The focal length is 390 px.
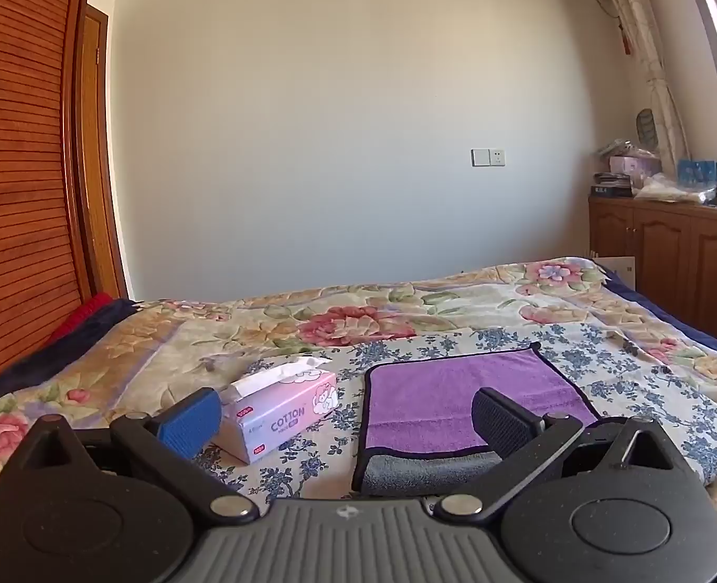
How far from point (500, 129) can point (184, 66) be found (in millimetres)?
1644

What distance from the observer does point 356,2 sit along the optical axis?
5.157 ft

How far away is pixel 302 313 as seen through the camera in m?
1.016

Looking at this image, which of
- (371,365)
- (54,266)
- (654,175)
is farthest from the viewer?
(654,175)

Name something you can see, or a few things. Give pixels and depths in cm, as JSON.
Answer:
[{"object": "floral bedspread", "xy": [398, 320], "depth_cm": 91.0}, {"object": "grey underside", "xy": [424, 473], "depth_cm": 33.2}, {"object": "pink cotton tissue box", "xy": [282, 410], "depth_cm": 42.5}, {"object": "purple towel", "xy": [450, 399], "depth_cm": 49.4}]

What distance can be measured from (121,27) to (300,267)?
1.795m

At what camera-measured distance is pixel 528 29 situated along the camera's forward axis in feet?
5.252

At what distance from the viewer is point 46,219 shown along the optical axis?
732 mm

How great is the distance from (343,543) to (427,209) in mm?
1886

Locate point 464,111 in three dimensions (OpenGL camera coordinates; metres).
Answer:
(0.524, 0.886, -1.730)

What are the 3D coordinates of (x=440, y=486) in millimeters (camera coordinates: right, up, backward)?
(76, -178, -321)

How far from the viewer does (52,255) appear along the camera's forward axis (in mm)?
754

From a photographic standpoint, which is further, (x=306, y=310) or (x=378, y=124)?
(x=378, y=124)

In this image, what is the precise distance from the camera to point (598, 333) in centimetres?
63.6

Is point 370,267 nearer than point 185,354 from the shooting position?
No

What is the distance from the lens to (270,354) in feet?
2.480

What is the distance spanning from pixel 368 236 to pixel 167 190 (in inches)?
41.82

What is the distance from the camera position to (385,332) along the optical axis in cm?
84.9
